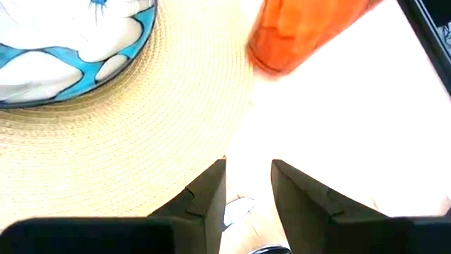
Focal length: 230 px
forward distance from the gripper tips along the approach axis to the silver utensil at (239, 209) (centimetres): 8.6
